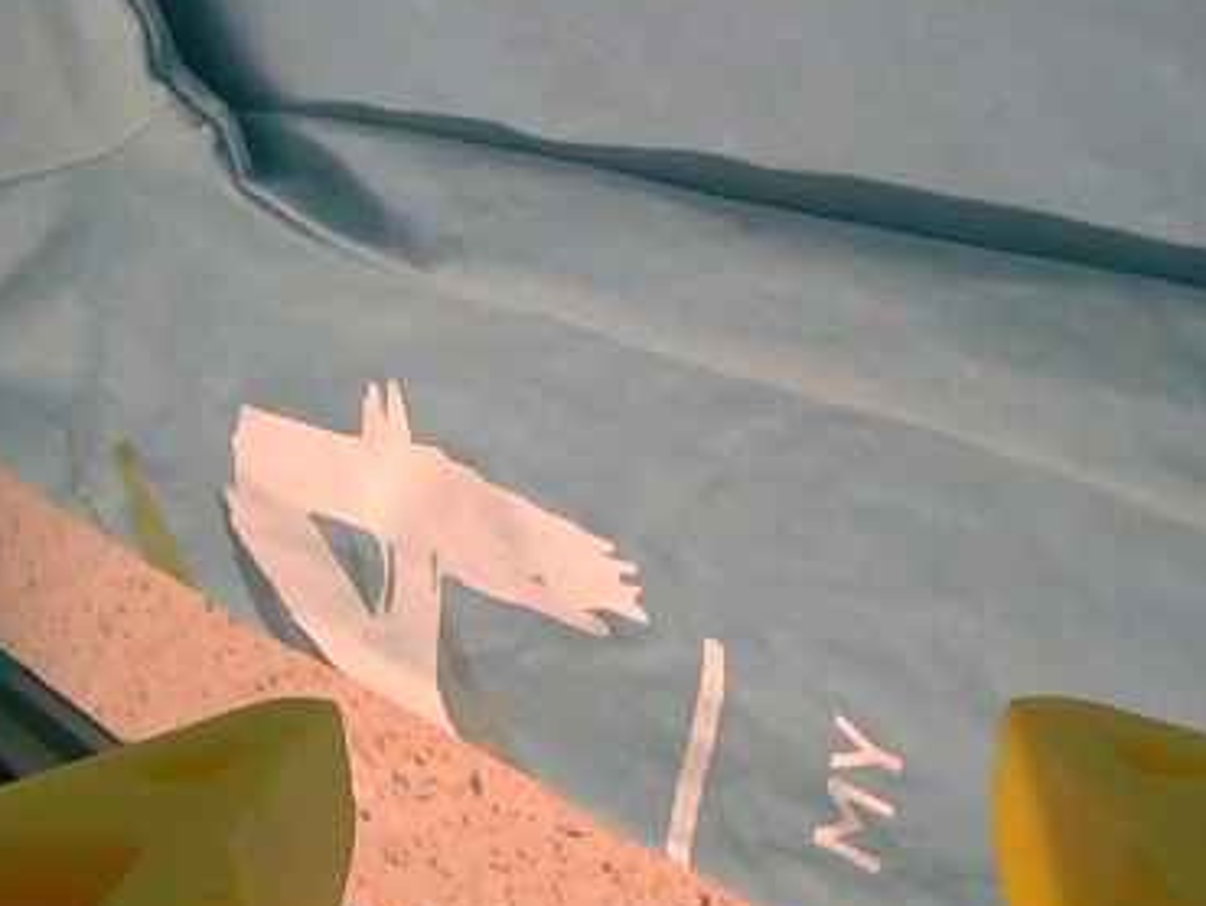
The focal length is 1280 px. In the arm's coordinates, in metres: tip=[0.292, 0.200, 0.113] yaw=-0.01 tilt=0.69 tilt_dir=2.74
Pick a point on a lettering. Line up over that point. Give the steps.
Lettering: pixel (858, 813)
Going straight down, the gripper lands at: (1126, 411)
Offset right in the image: about -0.039 m
Offset up in the image: about -0.078 m
Image right, in the arm's axes = (cos(yaw), sin(yaw)) = (cos(-0.01), sin(-0.01)) = (1.000, -0.010)
Image up, in the arm's axes = (-sin(yaw), cos(yaw)) = (0.010, 1.000)
Move = offset right * image right + offset up * image up = -0.039 * (1.000, -0.010) + (-0.078) * (0.010, 1.000) = (-0.040, -0.078) m
Goal = tip + move = (0.292, 0.200) + (-0.040, -0.078) = (0.252, 0.122) m
Length of the move = sqrt((-0.040)^2 + (-0.078)^2) = 0.088 m
Lined up before the move (within 0.02 m)? 0.088 >= 0.02, so no
